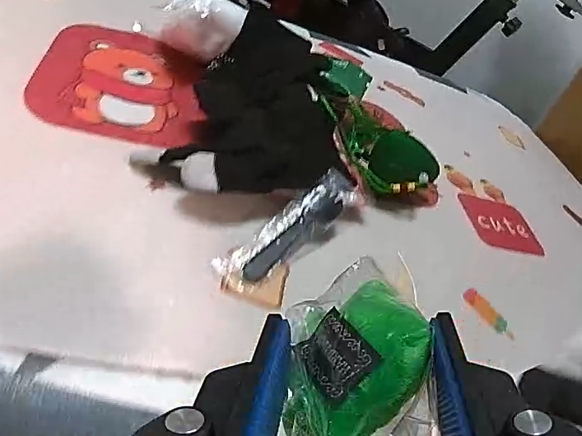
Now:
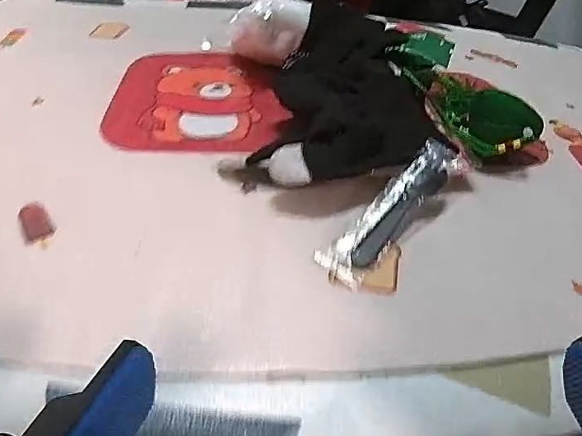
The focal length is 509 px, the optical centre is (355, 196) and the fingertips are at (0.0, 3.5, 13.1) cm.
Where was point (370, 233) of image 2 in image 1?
[264, 249]
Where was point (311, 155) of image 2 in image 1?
[222, 166]
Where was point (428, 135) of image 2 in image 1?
[331, 164]
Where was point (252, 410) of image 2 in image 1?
[138, 401]
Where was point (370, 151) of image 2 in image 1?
[276, 172]
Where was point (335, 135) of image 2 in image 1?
[247, 152]
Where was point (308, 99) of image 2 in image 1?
[227, 110]
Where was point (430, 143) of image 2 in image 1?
[332, 172]
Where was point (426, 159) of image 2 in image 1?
[325, 187]
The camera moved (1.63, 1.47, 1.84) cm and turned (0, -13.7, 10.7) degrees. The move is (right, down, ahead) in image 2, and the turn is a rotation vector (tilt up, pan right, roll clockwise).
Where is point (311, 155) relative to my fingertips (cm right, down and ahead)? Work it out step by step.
In image 1: (222, 166)
Lens distortion: too large to triangulate
Estimated depth ≈ 30.9 cm
Right of the camera = (x - centre x) × depth / focal length = (311 - 355) × 30.9 / 509 = -2.7 cm
Down from the camera = (y - centre y) × depth / focal length = (155 - 196) × 30.9 / 509 = -2.5 cm
From the fingertips = (right, down, depth) - fingertips = (-2.7, -2.5, 30.9) - (0.0, 3.5, 13.1) = (-2.7, -6.0, 17.8) cm
If I closed now, would that point be between the fingertips? no
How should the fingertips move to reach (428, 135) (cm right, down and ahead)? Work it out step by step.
In image 1: (331, 164)
Lens distortion: small
Corrected for the turn = (331, 164) rotated by (0, 13.7, -10.7) degrees = (448, 157)
Disparity in y = 157 - 135 = 22 px
Pixels from centre = 157 - 196 = -39 px
Depth = (focal length × move down - pixels from centre × move ahead) / disparity = (509 × 1.47 - (-39) × 1.84) / 22 = (748.23 - (-71.76)) / 22 = 819.99 / 22 = 37.3 cm
Right of the camera = (x - centre x) × depth / focal length = (428 - 355) × 37.3 / 509 = 5.3 cm
Down from the camera = (y - centre y) × depth / focal length = (135 - 196) × 37.3 / 509 = -4.5 cm
From the fingertips = (right, down, depth) - fingertips = (5.3, -4.5, 37.3) - (0.0, 3.5, 13.1) = (5.3, -8.0, 24.2) cm
If I closed now, would that point be between the fingertips? no
